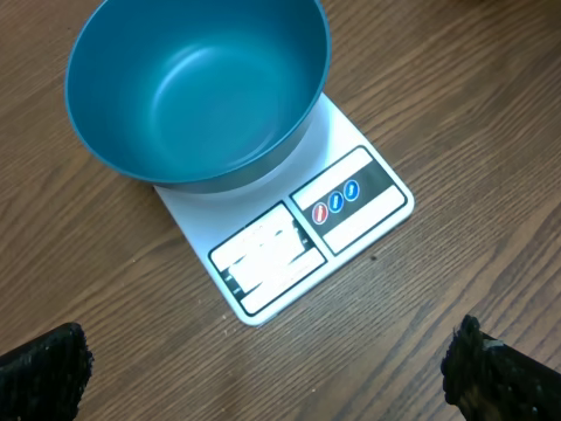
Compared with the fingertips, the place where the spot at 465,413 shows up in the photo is lower.
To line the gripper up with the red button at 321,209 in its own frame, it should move 3.5 cm right and 4.8 cm down.
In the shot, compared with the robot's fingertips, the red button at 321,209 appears higher.
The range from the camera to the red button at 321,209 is 27.6 cm.
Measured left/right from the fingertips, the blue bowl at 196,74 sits 6.2 cm left.
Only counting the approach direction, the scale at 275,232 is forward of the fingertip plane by 16.9 cm.
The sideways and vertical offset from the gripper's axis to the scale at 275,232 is 0.1 cm right and 6.2 cm down.
